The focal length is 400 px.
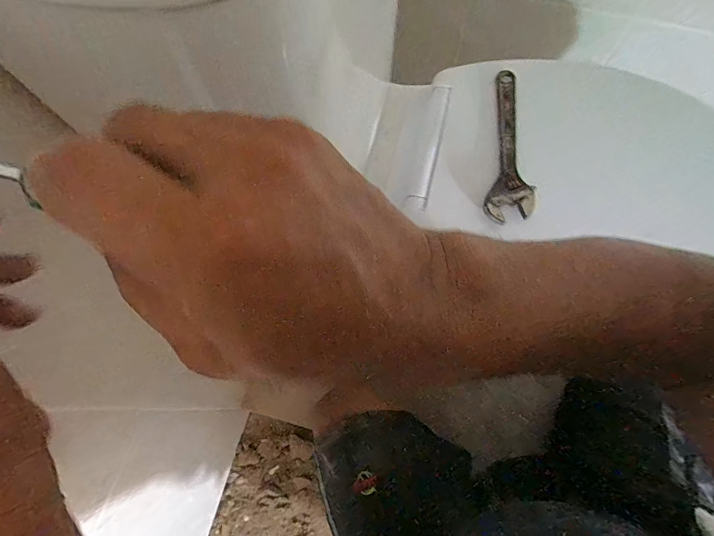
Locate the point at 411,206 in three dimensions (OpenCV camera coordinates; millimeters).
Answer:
(60, -68, 436)

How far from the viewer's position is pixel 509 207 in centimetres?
40.8

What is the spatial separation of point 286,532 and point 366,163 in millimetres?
707

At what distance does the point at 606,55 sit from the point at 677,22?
198mm

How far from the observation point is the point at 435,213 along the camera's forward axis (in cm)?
41.8

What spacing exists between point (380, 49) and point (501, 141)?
0.167m

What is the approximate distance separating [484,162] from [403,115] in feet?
0.407

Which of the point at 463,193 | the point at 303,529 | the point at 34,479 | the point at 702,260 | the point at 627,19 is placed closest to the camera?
the point at 34,479

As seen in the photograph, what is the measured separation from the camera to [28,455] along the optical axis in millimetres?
201

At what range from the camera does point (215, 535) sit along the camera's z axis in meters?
0.753

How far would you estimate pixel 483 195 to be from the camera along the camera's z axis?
41.8 cm

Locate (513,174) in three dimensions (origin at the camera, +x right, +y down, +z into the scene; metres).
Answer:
(0.163, -0.098, 0.414)

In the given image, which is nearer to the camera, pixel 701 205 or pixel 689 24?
pixel 689 24

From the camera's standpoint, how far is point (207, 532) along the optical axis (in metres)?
0.749

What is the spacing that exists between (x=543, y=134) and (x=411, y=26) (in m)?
0.349

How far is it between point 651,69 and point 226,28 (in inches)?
24.20

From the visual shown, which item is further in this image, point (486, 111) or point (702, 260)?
point (486, 111)

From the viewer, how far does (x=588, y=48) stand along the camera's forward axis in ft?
2.328

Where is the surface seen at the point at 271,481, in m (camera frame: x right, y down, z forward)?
(-0.168, 0.418, 0.780)

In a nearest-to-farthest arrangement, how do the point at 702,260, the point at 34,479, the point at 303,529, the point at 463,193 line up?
the point at 34,479 < the point at 702,260 < the point at 463,193 < the point at 303,529

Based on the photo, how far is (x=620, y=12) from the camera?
59.8 centimetres

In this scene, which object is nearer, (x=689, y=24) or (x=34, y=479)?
(x=34, y=479)

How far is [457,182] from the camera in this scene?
1.387 feet
